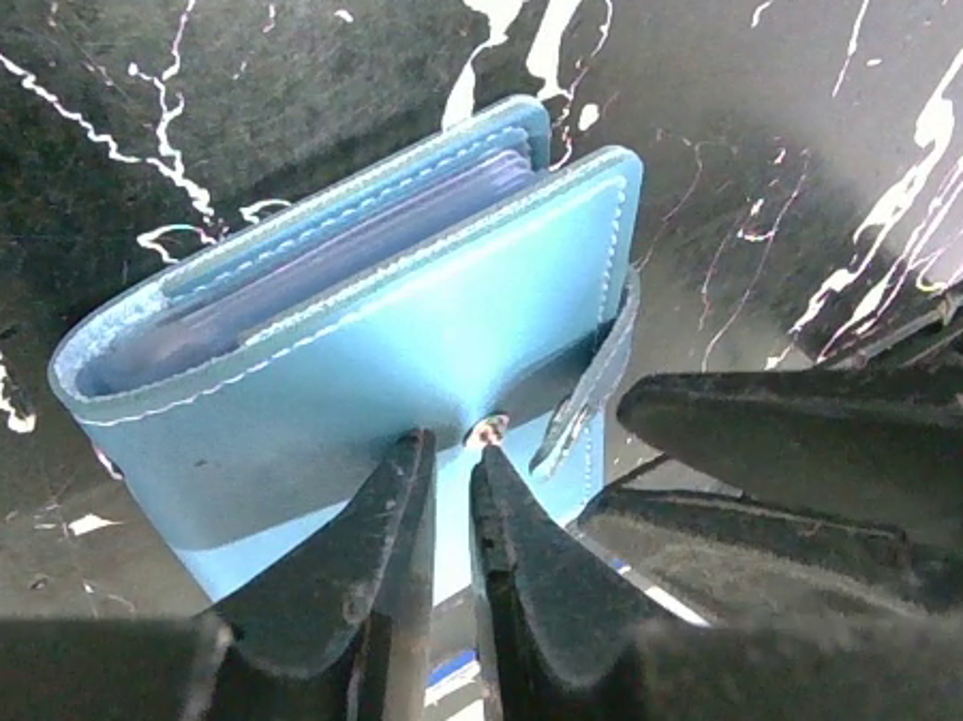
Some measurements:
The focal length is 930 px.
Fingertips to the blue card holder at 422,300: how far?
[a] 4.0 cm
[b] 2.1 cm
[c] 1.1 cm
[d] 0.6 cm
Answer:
[a] 4.0 cm
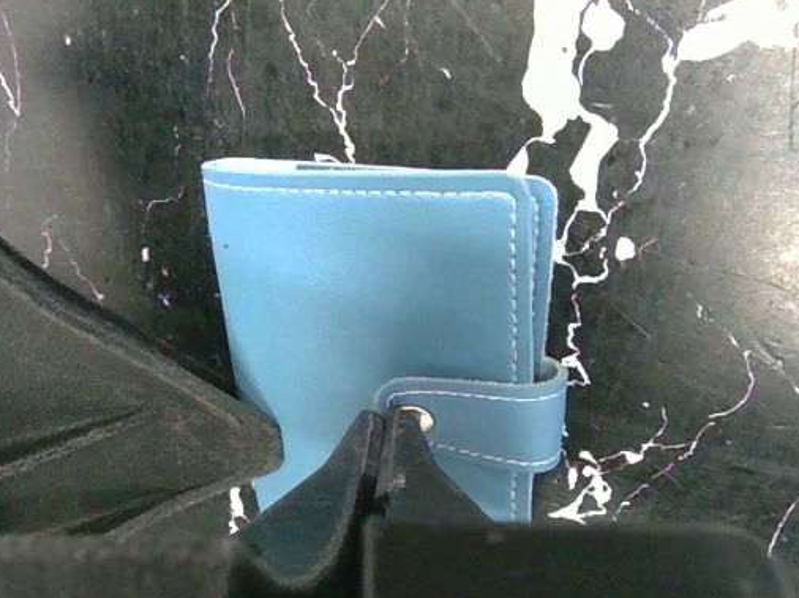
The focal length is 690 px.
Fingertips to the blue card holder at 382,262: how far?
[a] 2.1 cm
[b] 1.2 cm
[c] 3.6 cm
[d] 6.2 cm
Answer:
[c] 3.6 cm
